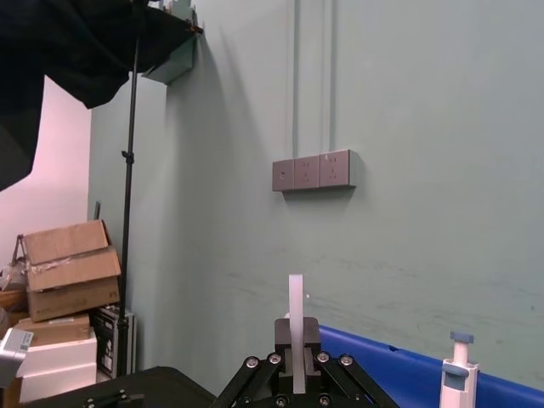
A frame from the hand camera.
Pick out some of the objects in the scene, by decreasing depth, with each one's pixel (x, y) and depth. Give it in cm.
cardboard box: [73, 269]; 158.7 cm
cardboard box: [73, 328]; 151.9 cm
white box: [47, 384]; 142.2 cm
white box: [39, 359]; 141.5 cm
black cloth: [86, 47]; 108.7 cm
wall power socket: [333, 169]; 81.3 cm
black cloth: [161, 387]; 75.4 cm
white bottle: [459, 376]; 26.9 cm

